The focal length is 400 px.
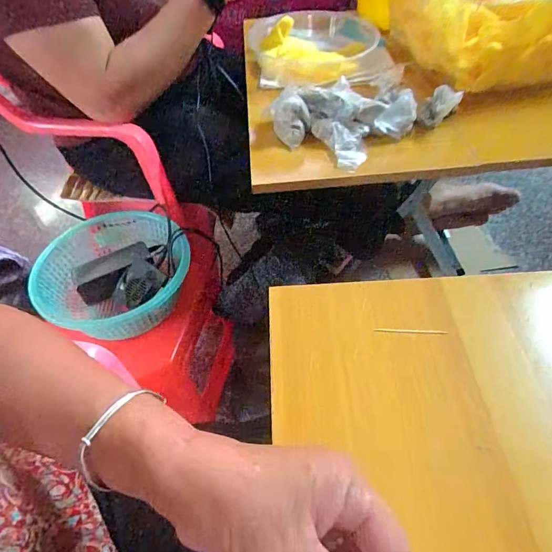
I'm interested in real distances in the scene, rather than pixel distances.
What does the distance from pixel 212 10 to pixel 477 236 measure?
88.1 centimetres

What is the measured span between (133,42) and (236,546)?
67.5cm

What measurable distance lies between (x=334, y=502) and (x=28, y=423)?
17.5 cm

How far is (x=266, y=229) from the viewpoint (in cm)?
82.3

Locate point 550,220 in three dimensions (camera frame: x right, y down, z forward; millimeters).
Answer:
(783, -158, 1149)

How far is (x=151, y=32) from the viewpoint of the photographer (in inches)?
24.03

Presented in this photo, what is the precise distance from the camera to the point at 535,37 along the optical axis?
536 mm

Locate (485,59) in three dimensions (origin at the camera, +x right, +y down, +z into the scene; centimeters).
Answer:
(28.9, -29.8, 55.5)

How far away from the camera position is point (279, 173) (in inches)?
22.34

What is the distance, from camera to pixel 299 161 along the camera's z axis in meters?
0.556

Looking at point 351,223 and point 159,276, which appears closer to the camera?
point 159,276

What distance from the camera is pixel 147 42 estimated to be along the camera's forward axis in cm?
62.0

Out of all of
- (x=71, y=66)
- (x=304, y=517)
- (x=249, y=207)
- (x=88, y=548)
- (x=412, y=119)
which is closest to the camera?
(x=304, y=517)

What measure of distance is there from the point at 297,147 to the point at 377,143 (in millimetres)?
108

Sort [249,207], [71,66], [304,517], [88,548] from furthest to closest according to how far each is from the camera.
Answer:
1. [249,207]
2. [71,66]
3. [88,548]
4. [304,517]

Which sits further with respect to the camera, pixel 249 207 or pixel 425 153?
pixel 249 207

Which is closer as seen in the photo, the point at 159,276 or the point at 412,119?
the point at 412,119

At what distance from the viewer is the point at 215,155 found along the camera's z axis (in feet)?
2.364

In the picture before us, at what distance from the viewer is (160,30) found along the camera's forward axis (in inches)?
24.21

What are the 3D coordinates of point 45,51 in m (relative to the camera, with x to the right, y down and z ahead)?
(-0.330, -0.321, 0.575)

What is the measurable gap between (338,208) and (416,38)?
302 millimetres

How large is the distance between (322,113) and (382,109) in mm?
82

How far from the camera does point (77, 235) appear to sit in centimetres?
70.5
